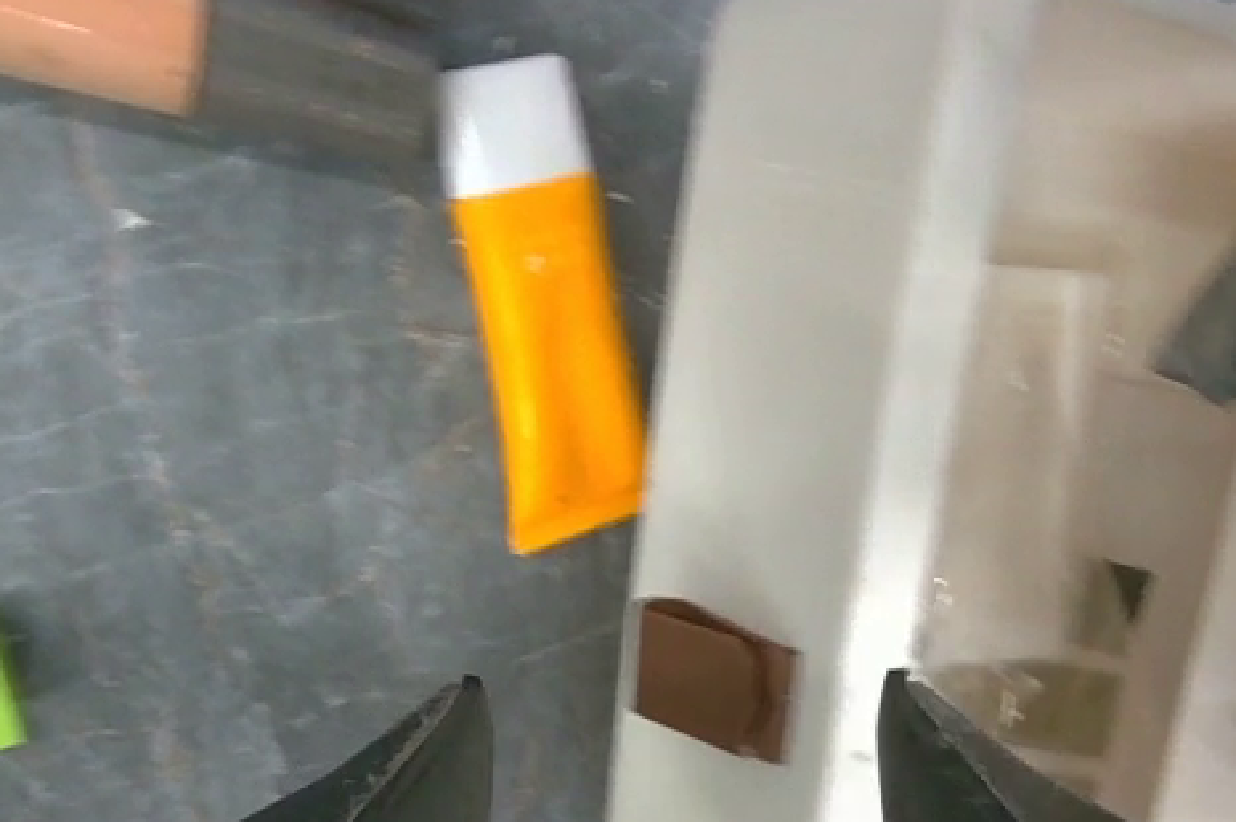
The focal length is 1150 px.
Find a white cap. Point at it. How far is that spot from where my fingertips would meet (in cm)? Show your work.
Where the fingertips would meet: at (682, 703), depth ~ 15.0 cm
White cap: at (515, 147), depth ~ 26.3 cm
Ahead = object depth - fingertip depth = 26.3 - 15.0 = 11.3 cm
Right of the fingertips ~ -3.9 cm
Down from the fingertips ~ -11.5 cm
Distance = sqrt(ahead**2 + right**2 + down**2) = sqrt(11.3**2 + (-3.9)**2 + (-11.5)**2) = 16.6 cm
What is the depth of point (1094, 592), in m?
0.279
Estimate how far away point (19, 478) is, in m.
0.248
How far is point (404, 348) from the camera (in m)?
0.281
